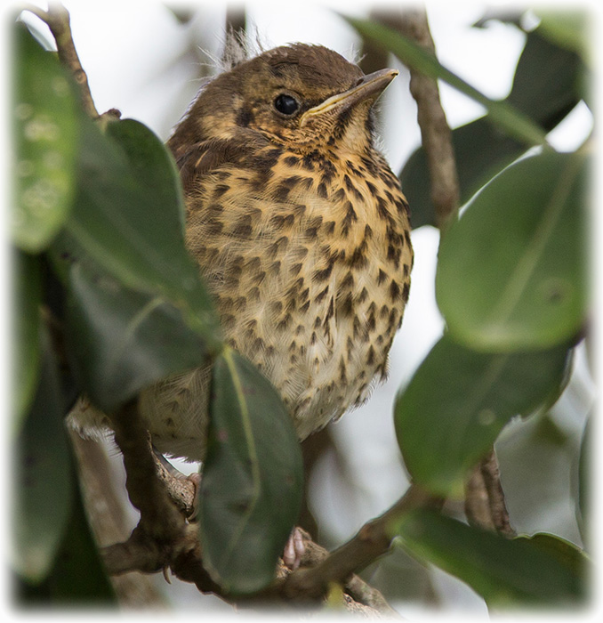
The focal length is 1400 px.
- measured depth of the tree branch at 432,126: 44.0 centimetres.
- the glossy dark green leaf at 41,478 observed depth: 29.8 centimetres.
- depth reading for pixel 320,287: 43.7 centimetres.
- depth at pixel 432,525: 30.0 centimetres.
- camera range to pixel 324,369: 45.1 centimetres.
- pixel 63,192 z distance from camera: 27.0 centimetres.
